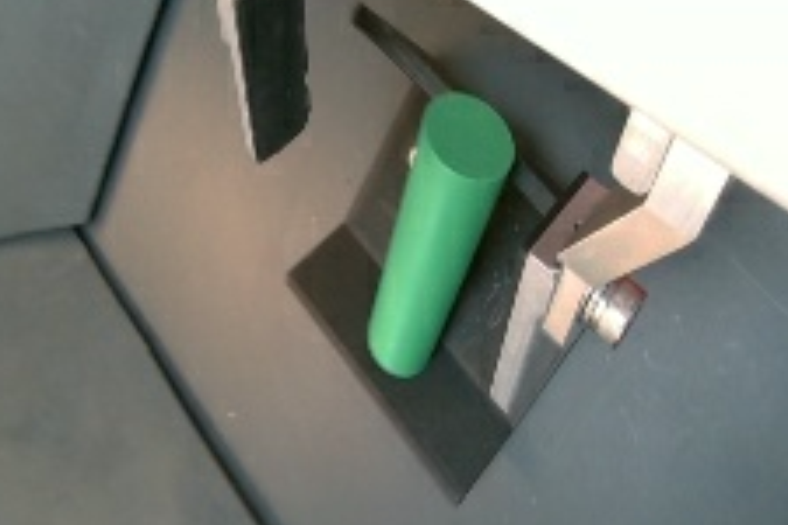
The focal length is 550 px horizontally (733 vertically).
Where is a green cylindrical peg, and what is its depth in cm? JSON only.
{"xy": [467, 152], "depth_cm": 18.2}
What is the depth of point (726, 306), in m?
0.218
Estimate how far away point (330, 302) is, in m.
0.273
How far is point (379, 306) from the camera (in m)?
0.244
